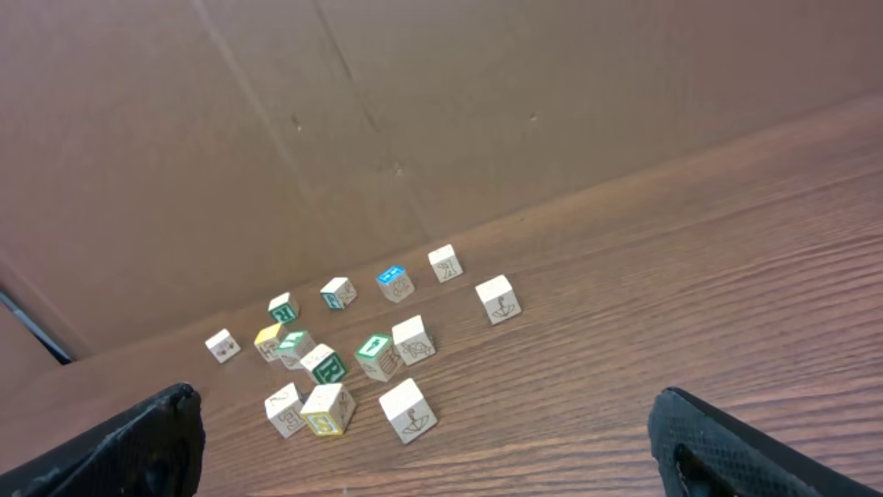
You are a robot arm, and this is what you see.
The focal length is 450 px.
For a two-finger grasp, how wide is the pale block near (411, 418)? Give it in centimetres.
Around 2.9 cm across.

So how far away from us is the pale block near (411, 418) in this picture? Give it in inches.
It's about 13.1 in away.

